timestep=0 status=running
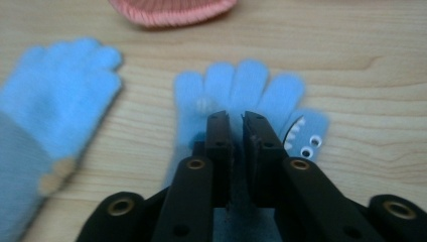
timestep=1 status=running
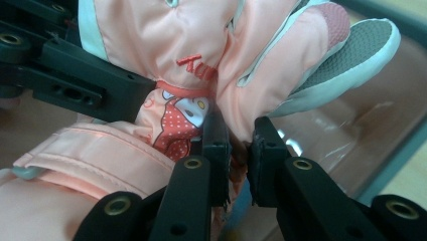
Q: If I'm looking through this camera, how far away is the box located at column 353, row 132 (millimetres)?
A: 185mm
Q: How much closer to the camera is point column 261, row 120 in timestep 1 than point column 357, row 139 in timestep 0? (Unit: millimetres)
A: 27mm
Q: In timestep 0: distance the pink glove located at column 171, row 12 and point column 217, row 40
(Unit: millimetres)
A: 38mm
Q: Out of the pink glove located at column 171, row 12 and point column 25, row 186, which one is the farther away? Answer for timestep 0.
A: the pink glove located at column 171, row 12
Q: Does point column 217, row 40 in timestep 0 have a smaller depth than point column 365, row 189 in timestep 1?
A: no
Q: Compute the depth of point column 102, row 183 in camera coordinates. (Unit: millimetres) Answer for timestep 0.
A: 114mm
